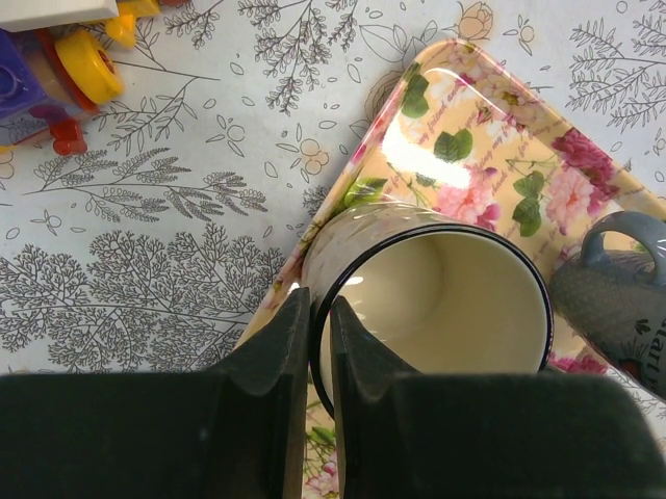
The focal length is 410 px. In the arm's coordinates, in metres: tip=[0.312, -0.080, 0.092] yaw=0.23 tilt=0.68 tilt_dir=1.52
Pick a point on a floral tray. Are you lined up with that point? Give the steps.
Floral tray: at (537, 182)
Spot straight below the gripper: (299, 266)
Gap right in the picture ≈ 0.137 m
Gap up in the picture ≈ 0.039 m
Picture right, in the arm's axes = (cos(yaw), sin(yaw)) = (cos(0.23), sin(0.23)) = (0.974, 0.228)
Picture up, in the arm's axes = (-sin(yaw), cos(yaw)) = (-0.228, 0.974)
Move = gap right × picture right + gap up × picture up = 0.137 × (0.974, 0.228) + 0.039 × (-0.228, 0.974) = (0.125, 0.069) m
Goal = tip + move = (0.312, -0.080) + (0.125, 0.069) = (0.437, -0.011) m
Length of the move = √(0.125² + 0.069²) = 0.143 m
Lined up (within 0.02 m)? 0.143 ≥ 0.02, so no
